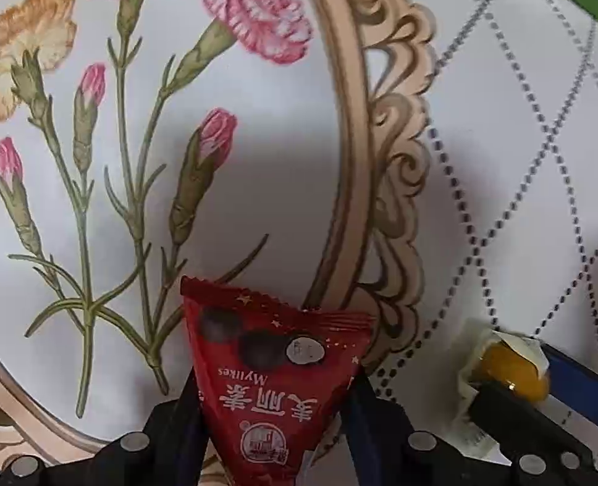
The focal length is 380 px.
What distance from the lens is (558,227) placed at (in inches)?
4.73

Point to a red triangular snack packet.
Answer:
[272, 381]

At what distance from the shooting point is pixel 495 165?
0.115 m

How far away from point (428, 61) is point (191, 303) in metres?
0.106

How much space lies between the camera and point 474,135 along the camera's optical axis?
114mm

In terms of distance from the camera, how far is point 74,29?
0.288 ft

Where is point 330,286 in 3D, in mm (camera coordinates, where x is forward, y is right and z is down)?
(108, 9, 12)

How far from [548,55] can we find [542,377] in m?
0.131

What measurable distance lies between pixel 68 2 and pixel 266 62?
70 mm

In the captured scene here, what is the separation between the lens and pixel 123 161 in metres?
0.093

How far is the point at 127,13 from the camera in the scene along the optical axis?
0.301ft

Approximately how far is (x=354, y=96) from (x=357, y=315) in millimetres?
64

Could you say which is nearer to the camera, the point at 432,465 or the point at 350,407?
the point at 432,465

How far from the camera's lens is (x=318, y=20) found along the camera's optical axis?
0.346 feet

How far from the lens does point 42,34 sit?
0.280 feet

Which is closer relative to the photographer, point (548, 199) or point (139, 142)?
point (139, 142)

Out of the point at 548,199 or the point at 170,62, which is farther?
the point at 548,199

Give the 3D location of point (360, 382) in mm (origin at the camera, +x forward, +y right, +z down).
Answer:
(101, 18, 39)
